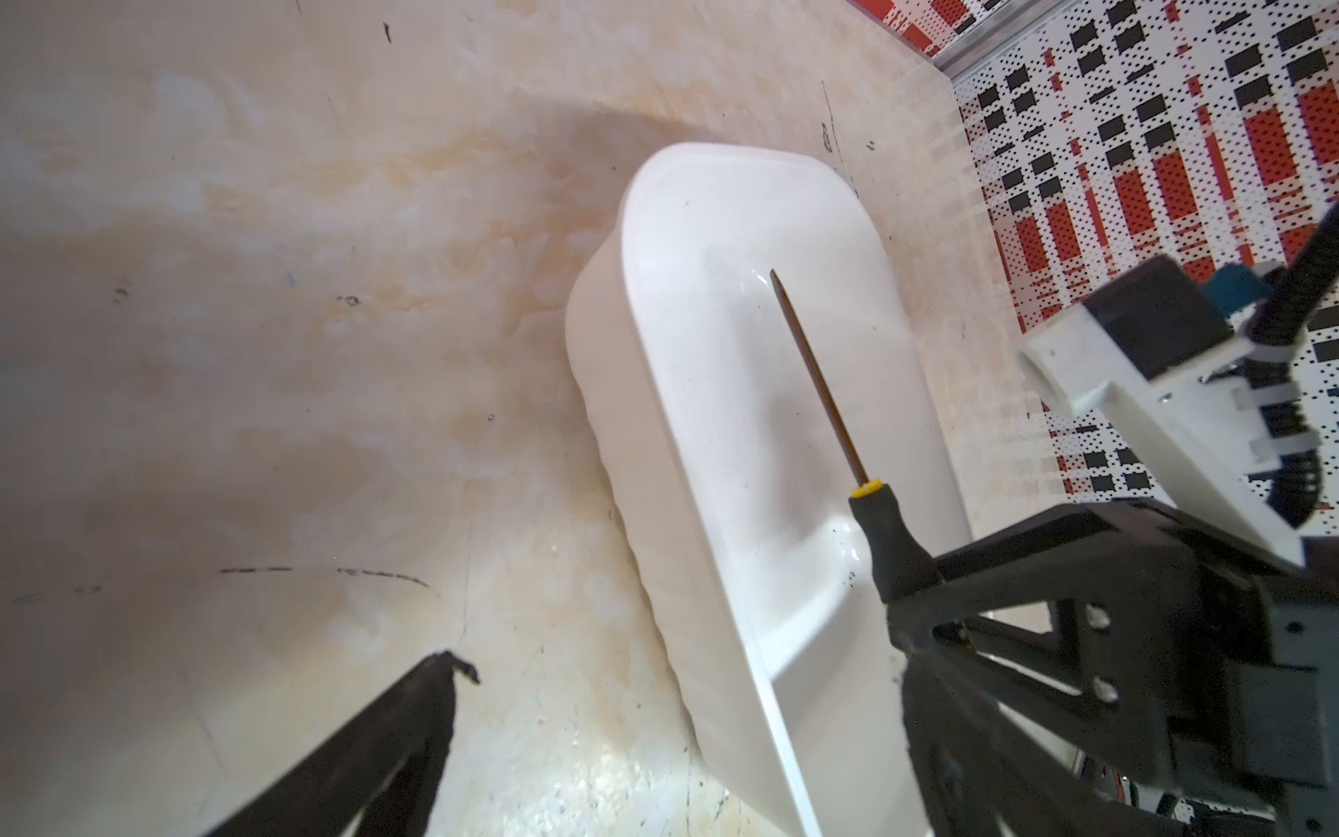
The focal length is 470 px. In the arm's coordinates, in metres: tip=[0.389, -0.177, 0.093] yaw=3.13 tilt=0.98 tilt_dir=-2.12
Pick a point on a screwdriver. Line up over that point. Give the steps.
Screwdriver: at (899, 559)
Spot straight below the gripper: (524, 642)
Error right in the image ≈ 0.128 m
Error up in the image ≈ 0.025 m
Image right, in the arm's axes = (cos(yaw), sin(yaw)) = (cos(3.13), sin(3.13)) = (-1.000, 0.012)
Image up, in the arm's axes = (-sin(yaw), cos(yaw)) = (-0.012, -1.000)
Move = error right × image right + error up × image up = 0.128 × (-1.000, 0.012) + 0.025 × (-0.012, -1.000) = (-0.128, -0.023) m
Goal = tip + move = (0.389, -0.177) + (-0.128, -0.023) = (0.261, -0.200) m
Length of the move = √((-0.128)² + (-0.023)²) = 0.130 m
Already lined up (within 0.02 m)? 0.130 ≥ 0.02, so no
